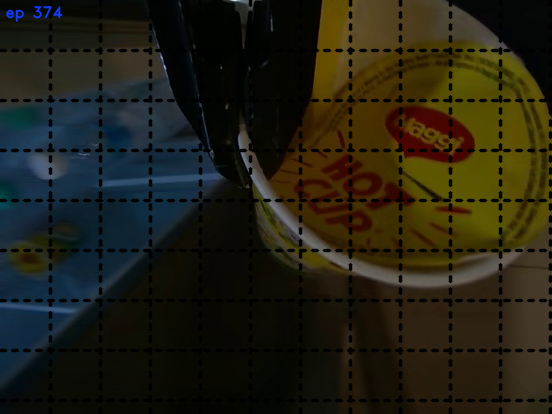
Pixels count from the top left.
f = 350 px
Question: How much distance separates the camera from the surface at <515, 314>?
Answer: Approximately 84.4 centimetres.

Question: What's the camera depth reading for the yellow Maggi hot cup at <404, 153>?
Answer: Approximately 11.9 centimetres.

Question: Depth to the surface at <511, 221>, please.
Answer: Approximately 8.7 centimetres.

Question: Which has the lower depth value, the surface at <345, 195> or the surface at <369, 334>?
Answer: The surface at <345, 195>.

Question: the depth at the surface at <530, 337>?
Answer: Approximately 84.3 centimetres.

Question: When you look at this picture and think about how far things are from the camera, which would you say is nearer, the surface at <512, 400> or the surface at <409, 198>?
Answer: The surface at <409, 198>.

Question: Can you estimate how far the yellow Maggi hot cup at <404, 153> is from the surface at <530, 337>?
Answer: Approximately 97.6 centimetres.

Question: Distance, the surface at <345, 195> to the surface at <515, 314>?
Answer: Approximately 95.2 centimetres.

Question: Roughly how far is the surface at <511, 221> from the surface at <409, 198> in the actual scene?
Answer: Approximately 2.9 centimetres.

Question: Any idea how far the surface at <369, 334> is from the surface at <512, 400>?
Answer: Approximately 39.2 centimetres.

